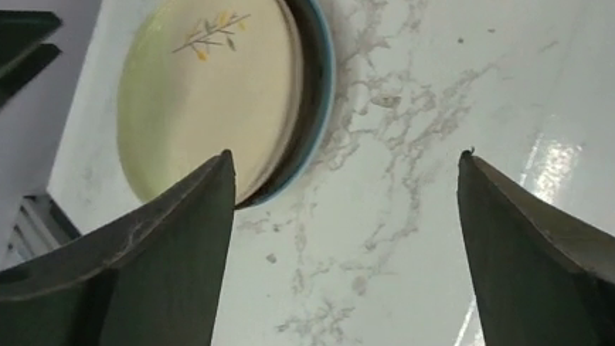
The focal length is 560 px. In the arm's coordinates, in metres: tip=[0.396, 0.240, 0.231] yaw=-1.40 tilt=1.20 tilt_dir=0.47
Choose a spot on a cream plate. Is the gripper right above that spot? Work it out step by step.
Cream plate: pixel (211, 70)
Going straight down, the gripper lands at: (580, 196)
Error right in the picture: about -0.279 m
Error up in the picture: about 0.115 m
Picture right, in the arm's axes = (cos(yaw), sin(yaw)) = (cos(-1.40), sin(-1.40)) = (0.170, -0.985)
Picture up, in the arm's axes = (-sin(yaw), cos(yaw)) = (0.985, 0.170)
Move = error right * picture right + error up * picture up = -0.279 * (0.170, -0.985) + 0.115 * (0.985, 0.170) = (0.066, 0.294) m
New position = tip + move = (0.396, 0.240) + (0.066, 0.294) = (0.462, 0.534) m
Distance to move = sqrt(0.066^2 + 0.294^2) = 0.301 m
Lined up (within 0.02 m)? 0.301 >= 0.02, so no
